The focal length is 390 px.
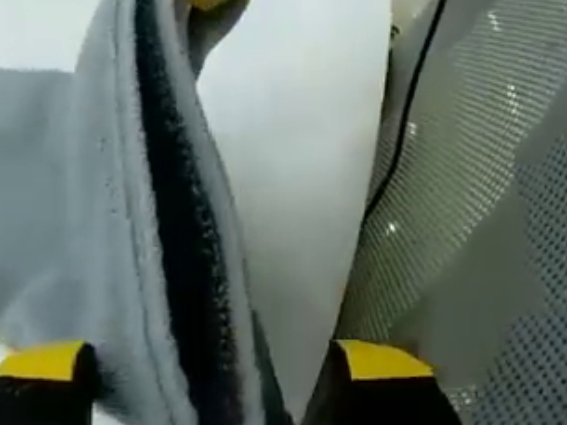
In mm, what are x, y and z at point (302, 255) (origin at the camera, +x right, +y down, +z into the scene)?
(10, 23, 208)

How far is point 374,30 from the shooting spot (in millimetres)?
317

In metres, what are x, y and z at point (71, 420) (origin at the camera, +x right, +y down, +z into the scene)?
(-0.043, 0.046, 0.067)

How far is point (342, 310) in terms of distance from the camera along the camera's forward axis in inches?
7.91

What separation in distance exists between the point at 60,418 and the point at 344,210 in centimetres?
18.2

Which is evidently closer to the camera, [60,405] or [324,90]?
[60,405]

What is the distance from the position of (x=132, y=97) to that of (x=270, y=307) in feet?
0.441

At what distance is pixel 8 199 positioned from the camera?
193 mm

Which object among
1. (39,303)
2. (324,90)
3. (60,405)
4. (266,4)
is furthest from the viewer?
(266,4)

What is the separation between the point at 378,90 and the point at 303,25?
98 millimetres

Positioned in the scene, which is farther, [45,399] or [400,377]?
[400,377]

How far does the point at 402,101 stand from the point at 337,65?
59 mm

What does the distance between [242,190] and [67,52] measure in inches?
8.53

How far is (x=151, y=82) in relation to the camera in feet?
0.277

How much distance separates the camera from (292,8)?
13.00 inches

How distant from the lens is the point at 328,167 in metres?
0.237

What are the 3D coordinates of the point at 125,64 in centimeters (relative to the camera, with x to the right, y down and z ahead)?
(-3.7, -3.5, 8.3)

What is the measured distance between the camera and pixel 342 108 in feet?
0.866

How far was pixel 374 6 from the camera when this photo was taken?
340mm

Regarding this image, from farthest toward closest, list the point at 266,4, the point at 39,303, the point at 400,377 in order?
the point at 266,4
the point at 39,303
the point at 400,377

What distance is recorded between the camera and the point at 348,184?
0.760 ft

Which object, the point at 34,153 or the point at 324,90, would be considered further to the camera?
the point at 324,90

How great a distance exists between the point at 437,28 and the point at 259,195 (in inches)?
7.33
